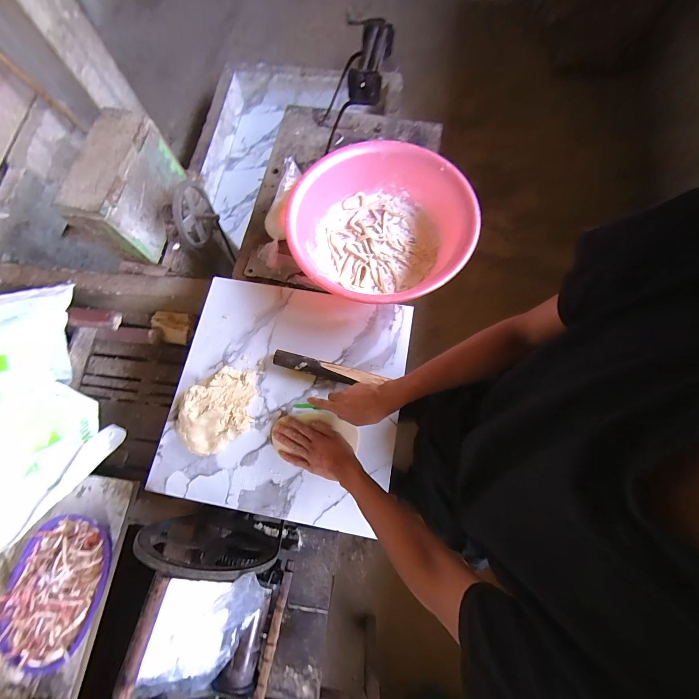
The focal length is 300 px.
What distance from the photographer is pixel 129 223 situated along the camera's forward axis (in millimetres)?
849

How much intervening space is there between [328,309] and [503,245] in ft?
4.836

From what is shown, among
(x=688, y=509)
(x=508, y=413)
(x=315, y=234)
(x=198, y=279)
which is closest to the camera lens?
(x=688, y=509)

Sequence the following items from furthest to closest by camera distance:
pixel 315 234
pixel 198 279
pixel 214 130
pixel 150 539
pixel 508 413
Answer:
1. pixel 214 130
2. pixel 198 279
3. pixel 315 234
4. pixel 150 539
5. pixel 508 413

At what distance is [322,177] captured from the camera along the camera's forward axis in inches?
29.19

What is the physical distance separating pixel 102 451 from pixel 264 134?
2.127 meters

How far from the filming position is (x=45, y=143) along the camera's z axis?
1.315 m

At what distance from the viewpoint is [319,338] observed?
2.313 ft

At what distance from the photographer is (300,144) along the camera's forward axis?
905 mm

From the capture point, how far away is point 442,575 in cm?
33.8

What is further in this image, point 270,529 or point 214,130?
point 214,130

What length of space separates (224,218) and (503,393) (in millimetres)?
1950

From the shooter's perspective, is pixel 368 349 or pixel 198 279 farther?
pixel 198 279

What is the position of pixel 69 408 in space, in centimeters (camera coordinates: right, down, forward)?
(-76.6, 16.1, 82.9)

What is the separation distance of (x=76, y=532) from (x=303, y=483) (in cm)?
61.2

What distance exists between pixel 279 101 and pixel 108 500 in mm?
2471

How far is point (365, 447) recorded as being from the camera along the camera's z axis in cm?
62.9

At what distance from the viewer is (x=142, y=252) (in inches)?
36.03

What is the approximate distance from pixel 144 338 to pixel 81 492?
0.491 m

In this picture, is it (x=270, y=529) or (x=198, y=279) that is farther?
(x=198, y=279)

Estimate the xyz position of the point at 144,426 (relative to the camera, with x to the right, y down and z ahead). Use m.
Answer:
(-0.710, 0.267, 1.049)

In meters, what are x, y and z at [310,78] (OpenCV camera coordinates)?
(-0.247, -1.709, 1.908)

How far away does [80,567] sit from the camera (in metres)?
0.698
